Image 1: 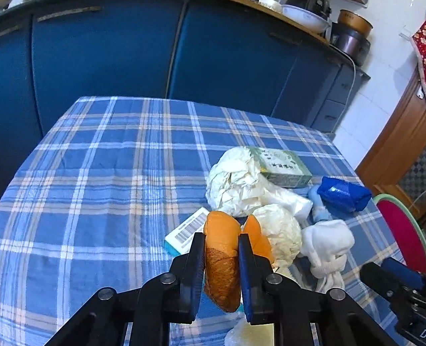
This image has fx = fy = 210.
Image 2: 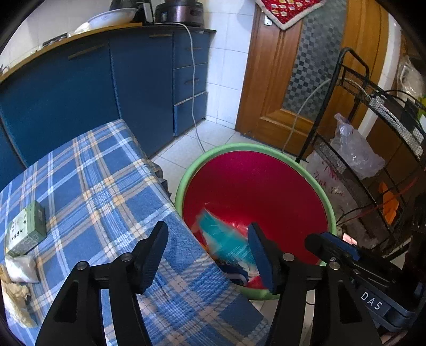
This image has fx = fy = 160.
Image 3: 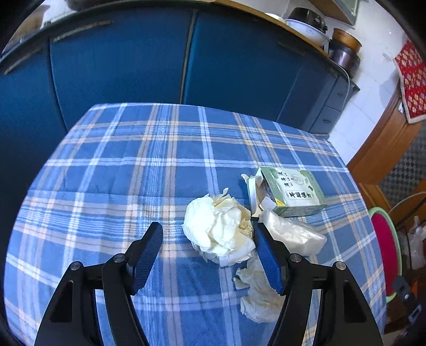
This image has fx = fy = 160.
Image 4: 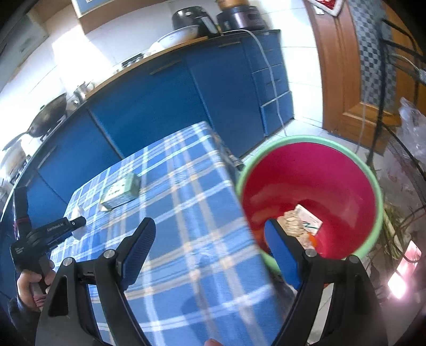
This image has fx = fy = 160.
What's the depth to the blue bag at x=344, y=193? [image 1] Roughly 22.3 cm.
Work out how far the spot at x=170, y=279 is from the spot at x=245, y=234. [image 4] 10.3 cm or so.
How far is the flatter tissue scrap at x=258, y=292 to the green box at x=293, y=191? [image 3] That's roughly 10.8 cm.
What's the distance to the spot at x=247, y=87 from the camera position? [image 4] The depth is 85.4 cm.
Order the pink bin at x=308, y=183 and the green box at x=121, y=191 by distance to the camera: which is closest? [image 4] The green box.
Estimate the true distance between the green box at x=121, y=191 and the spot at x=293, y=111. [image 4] Roughly 138.9 cm.
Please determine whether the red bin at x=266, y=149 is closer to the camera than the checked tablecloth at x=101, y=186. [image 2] No
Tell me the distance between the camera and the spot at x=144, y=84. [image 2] It's 64.5 cm away.
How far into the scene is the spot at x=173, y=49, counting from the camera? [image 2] That's 64.8 cm.
